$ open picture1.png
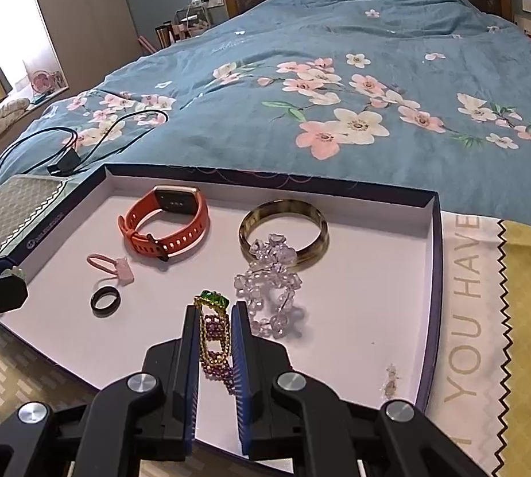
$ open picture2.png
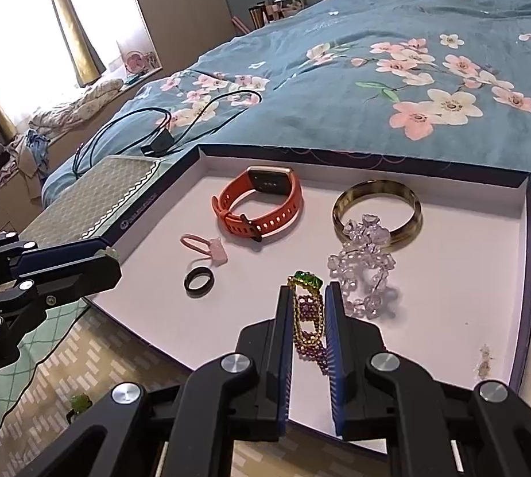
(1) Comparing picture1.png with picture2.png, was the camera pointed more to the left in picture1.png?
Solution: no
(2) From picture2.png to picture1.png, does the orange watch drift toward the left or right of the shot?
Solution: left
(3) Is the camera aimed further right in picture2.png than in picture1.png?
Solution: no
